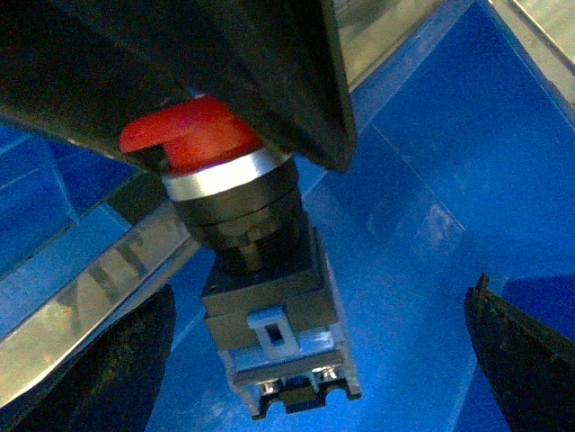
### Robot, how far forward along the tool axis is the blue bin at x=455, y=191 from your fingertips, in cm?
About 30.9 cm.

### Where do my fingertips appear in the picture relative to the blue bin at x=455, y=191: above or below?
In the picture, the fingertips are below the blue bin at x=455, y=191.

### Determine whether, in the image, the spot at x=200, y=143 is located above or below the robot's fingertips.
The spot at x=200, y=143 appears above the robot's fingertips in the image.

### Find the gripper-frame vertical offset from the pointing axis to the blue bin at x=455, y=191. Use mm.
Shift 112 mm down.

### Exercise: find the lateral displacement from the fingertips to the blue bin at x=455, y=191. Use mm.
Something like 191 mm to the right.

